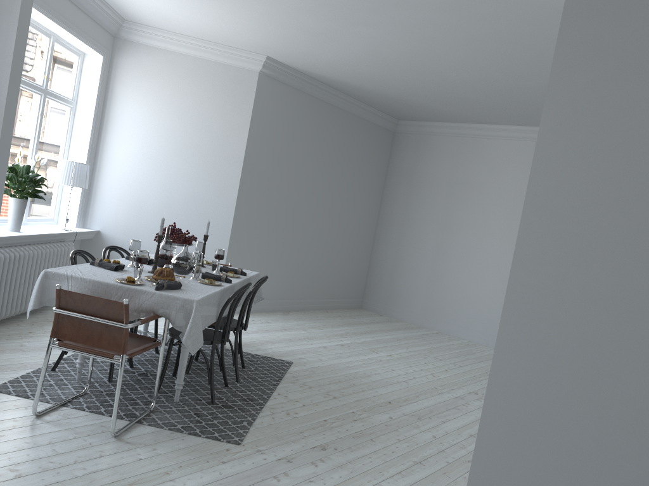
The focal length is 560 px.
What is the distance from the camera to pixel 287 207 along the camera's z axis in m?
8.02

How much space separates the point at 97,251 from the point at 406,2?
4643mm

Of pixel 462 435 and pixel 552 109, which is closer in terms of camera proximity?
pixel 552 109

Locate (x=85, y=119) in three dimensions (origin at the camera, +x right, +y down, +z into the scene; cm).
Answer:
(-281, -145, 659)

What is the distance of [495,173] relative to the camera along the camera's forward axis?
8.68m

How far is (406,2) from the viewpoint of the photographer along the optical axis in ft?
15.0

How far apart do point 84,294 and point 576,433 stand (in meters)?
2.70

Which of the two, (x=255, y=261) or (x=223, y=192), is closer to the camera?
(x=223, y=192)

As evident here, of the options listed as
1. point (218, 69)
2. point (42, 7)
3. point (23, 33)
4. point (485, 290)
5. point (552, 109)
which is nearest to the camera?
point (552, 109)

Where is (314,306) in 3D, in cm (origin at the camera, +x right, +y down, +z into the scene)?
(-16, 101, 889)

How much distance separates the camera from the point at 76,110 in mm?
6591

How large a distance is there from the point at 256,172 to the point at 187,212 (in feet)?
3.41

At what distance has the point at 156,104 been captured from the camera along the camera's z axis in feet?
22.6

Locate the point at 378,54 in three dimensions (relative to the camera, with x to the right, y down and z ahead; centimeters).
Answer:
(59, -206, 614)

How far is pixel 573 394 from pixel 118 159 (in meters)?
6.28

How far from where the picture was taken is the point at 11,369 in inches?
161

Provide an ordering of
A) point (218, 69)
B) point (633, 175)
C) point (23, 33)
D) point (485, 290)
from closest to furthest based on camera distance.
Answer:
1. point (633, 175)
2. point (23, 33)
3. point (218, 69)
4. point (485, 290)

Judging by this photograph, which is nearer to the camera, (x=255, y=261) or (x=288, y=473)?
(x=288, y=473)

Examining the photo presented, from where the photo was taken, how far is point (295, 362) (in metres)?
5.69

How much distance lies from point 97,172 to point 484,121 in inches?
218

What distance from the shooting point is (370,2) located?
4.73 meters

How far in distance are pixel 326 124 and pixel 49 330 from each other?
483 centimetres

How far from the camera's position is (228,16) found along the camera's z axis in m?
5.78
